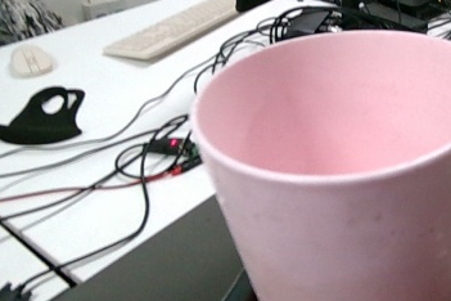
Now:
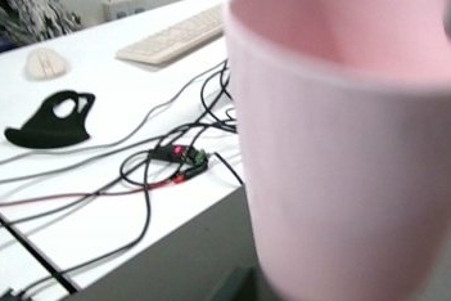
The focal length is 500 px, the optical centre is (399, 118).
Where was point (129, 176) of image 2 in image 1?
[124, 170]
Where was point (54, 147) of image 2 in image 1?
[45, 143]
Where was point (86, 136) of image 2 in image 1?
[78, 132]
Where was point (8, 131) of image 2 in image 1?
out of view
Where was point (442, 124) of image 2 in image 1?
moved
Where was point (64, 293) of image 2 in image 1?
[65, 287]
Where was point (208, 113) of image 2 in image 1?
hidden
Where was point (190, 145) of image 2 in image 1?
[186, 138]
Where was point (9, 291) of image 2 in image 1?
[8, 285]
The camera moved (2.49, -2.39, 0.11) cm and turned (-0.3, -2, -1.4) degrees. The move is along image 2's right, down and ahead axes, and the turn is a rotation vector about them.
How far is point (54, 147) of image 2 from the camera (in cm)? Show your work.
In image 1: (45, 143)
Lens distortion: too large to triangulate
Depth by eye ≈ 79.7 cm
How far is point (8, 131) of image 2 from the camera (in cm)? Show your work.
In image 1: out of view, so can't triangulate
Depth by eye ≈ 80.0 cm
